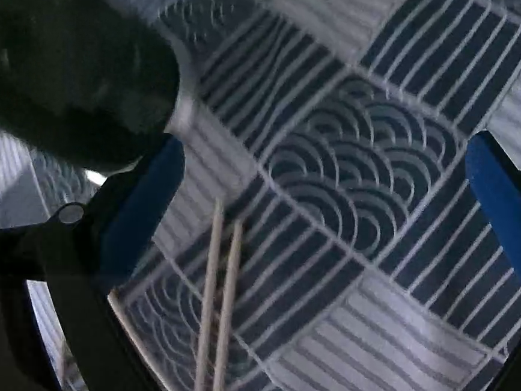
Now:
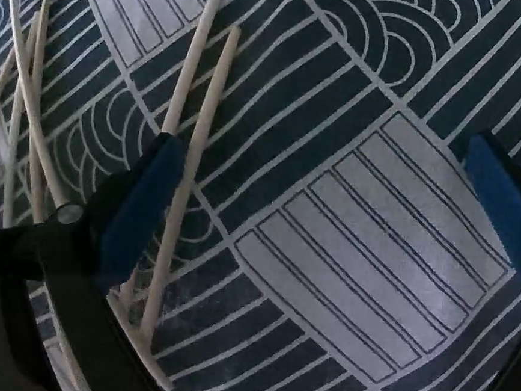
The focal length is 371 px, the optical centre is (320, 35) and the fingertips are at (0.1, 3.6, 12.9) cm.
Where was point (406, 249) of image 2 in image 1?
[388, 364]
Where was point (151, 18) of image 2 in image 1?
[177, 215]
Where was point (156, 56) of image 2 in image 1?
[189, 246]
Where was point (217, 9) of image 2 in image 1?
[224, 209]
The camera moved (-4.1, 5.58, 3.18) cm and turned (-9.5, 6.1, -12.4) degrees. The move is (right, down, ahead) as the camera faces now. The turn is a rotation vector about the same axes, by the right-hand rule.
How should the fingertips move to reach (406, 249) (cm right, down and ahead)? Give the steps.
Match in image 1: (388, 364)
Lens distortion: too large to triangulate
Estimated depth ≈ 10.2 cm
Right of the camera ≈ 2.8 cm
Down from the camera ≈ 6.9 cm
Offset = (right, down, depth) - fingertips = (2.8, 6.9, 10.2) - (0.1, 3.6, 12.9) = (2.7, 3.3, -2.7) cm
Would the fingertips close on that exact spot? no
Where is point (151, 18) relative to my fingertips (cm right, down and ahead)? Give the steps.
Match in image 1: (177, 215)
Lens distortion: too large to triangulate
Estimated depth ≈ 14.3 cm
Right of the camera ≈ -7.1 cm
Down from the camera ≈ -0.7 cm
Offset = (right, down, depth) - fingertips = (-7.1, -0.7, 14.3) - (0.1, 3.6, 12.9) = (-7.2, -4.3, 1.4) cm
Would the fingertips close on that exact spot? no
